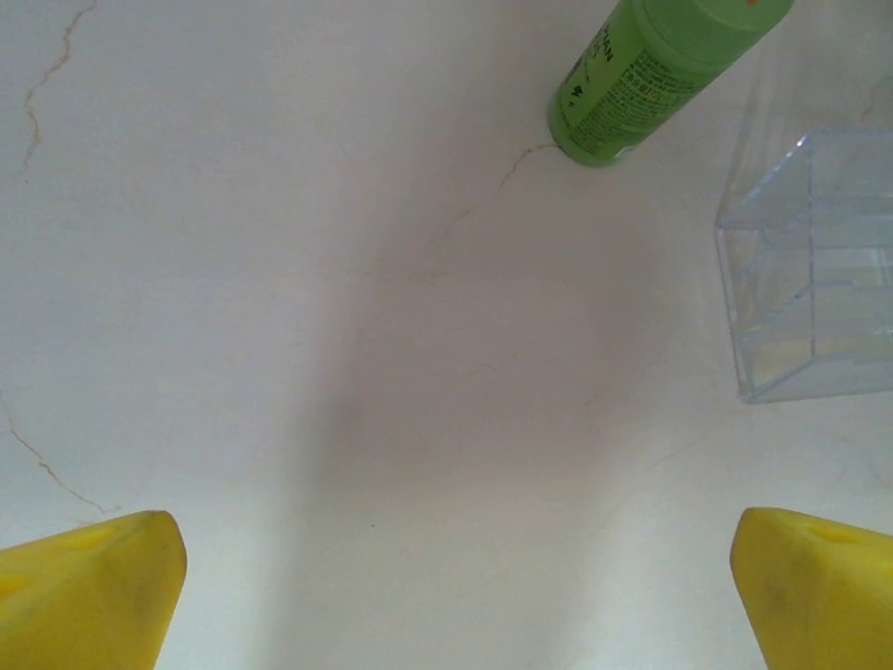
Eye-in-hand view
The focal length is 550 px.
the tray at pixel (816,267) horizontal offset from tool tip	Right 20.1 cm.
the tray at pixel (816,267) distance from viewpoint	30.0 cm.
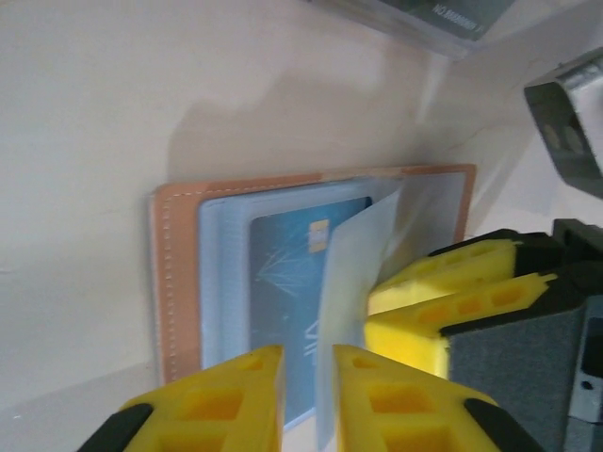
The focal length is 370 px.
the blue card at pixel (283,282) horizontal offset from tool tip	Left 0.8 cm.
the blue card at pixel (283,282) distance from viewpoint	12.2 cm.
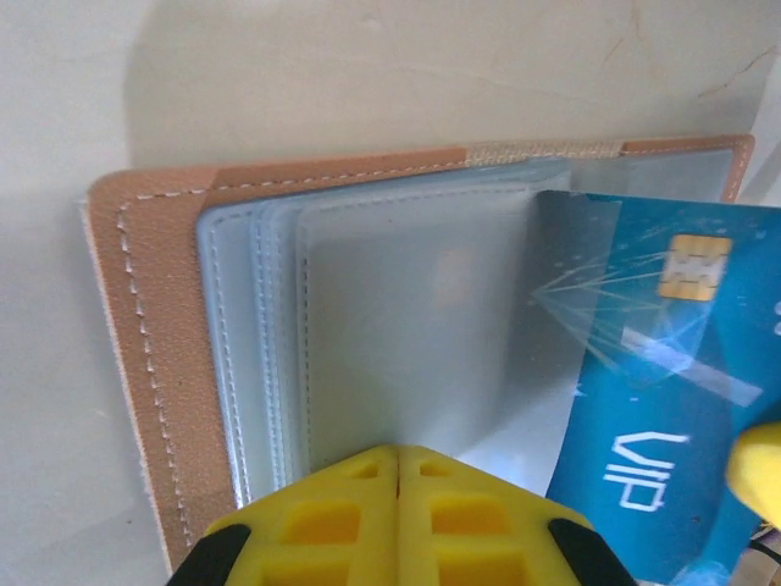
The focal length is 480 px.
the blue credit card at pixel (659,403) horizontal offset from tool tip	Right 5.1 cm.
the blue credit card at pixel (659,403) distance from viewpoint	9.3 cm.
